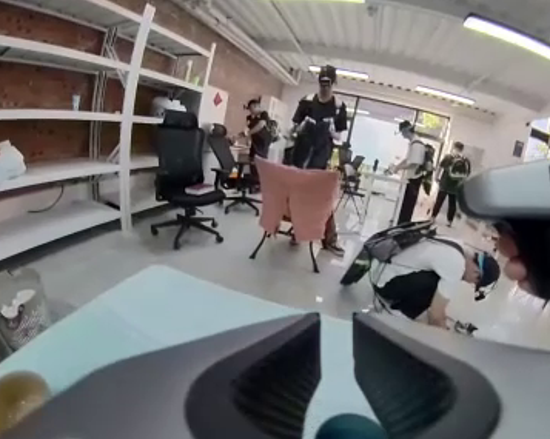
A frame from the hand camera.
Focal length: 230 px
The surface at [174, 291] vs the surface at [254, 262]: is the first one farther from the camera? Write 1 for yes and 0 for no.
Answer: 0
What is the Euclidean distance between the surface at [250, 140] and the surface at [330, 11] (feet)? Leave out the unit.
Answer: 8
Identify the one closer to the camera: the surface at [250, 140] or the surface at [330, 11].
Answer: surface at [330, 11]
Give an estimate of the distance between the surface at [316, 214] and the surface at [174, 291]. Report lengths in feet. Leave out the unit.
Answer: 4
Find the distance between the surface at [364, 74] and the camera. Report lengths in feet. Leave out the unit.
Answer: 12
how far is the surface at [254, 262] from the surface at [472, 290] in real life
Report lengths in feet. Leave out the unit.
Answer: 7
